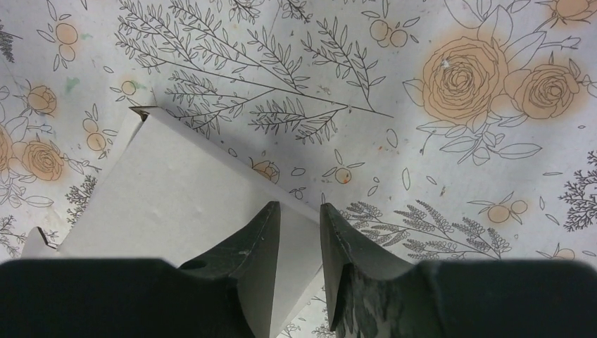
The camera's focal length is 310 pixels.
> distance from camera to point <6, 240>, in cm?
Around 21.7 centimetres.
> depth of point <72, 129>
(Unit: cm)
Depth: 18.5 centimetres.
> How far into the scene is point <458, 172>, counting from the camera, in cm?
About 16.5 centimetres from the camera.
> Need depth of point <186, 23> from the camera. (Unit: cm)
That's 15.9 centimetres.
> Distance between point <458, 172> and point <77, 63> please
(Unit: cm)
It's about 22.3 centimetres.
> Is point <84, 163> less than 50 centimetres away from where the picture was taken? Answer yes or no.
Yes.
